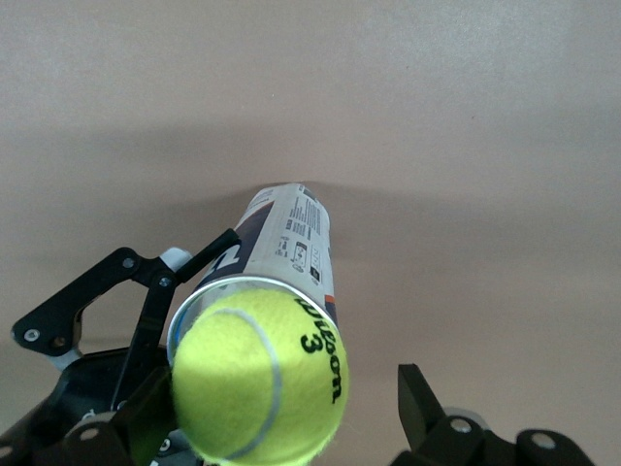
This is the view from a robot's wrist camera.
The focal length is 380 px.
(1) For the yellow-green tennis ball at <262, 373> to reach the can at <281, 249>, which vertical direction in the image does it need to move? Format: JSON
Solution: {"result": "up"}
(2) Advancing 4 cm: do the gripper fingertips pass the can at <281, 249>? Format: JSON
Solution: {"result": true}
